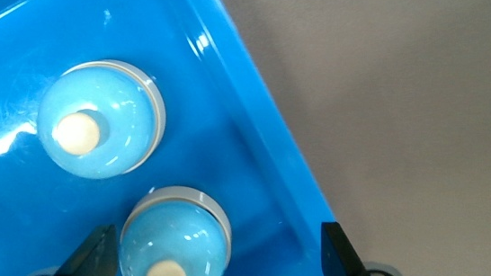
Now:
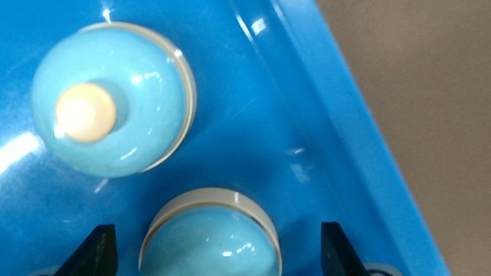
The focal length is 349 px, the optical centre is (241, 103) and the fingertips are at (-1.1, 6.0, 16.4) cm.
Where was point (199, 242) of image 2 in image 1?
[165, 227]
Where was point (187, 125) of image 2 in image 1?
[157, 137]
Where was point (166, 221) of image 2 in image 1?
[142, 211]
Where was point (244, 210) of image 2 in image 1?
[202, 205]
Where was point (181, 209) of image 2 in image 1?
[154, 202]
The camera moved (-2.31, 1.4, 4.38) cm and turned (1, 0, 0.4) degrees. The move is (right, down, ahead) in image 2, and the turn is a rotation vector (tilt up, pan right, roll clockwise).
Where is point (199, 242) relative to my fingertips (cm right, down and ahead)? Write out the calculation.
Same point in image 1: (165, 227)
Lens distortion: small
Without the rotation = (165, 227) rotated by (-1, 0, -0.4) degrees = (165, 234)
Shift in x = 165 - 199 = -34 px
Pixels from centre = 165 - 241 = -76 px
Depth = (focal length · move right - pixels from centre · move ahead) / shift = (349 · (-2.31) - (-76) · 4.38) / (-34) = (-806.19 - (-332.88)) / (-34) = -473.31 / (-34) = 13.9 cm
Right of the camera = (x - centre x) · depth / focal length = (199 - 241) · 13.9 / 349 = -1.7 cm
Down from the camera = (y - centre y) · depth / focal length = (242 - 103) · 13.9 / 349 = 5.5 cm
Offset = (right, down, depth) - fingertips = (-1.7, 5.5, 13.9) - (-1.1, 6.0, 16.4) = (-0.6, -0.5, -2.5) cm
Between the fingers? yes
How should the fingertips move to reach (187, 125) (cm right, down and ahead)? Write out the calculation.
Same point in image 1: (157, 137)
Lens distortion: small
Without the rotation = (157, 137) rotated by (-1, 0, -0.4) degrees = (157, 144)
Shift in x = 157 - 187 = -30 px
Pixels from centre = 157 - 241 = -84 px
Depth = (focal length · move right - pixels from centre · move ahead) / shift = (349 · (-2.31) - (-84) · 4.38) / (-30) = (-806.19 - (-367.92)) / (-30) = -438.27 / (-30) = 14.6 cm
Right of the camera = (x - centre x) · depth / focal length = (187 - 241) · 14.6 / 349 = -2.3 cm
Down from the camera = (y - centre y) · depth / focal length = (125 - 103) · 14.6 / 349 = 0.9 cm
Offset = (right, down, depth) - fingertips = (-2.3, 0.9, 14.6) - (-1.1, 6.0, 16.4) = (-1.2, -5.1, -1.8) cm
Between the fingers? no
